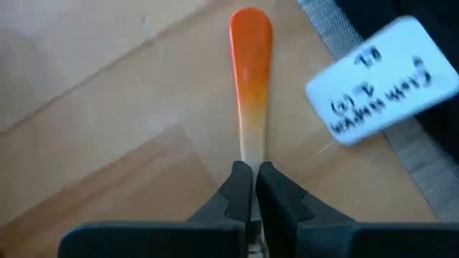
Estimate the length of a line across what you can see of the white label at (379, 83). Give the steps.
Actual span ≈ 3.7 cm
Endpoints: (354, 48), (405, 118)
Apparent span = √((405 - 354)² + (118 - 48)²) = 87 px
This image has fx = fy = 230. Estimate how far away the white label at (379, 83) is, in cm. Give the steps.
Distance = focal length · actual span / apparent span = 230 · 3.7 / 87 = 9.8 cm
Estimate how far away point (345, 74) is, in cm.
10.6
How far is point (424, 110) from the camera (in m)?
0.109
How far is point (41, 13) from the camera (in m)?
0.123
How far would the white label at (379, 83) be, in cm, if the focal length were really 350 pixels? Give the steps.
Distance = focal length · actual span / apparent span = 350 · 3.7 / 87 = 14.9 cm
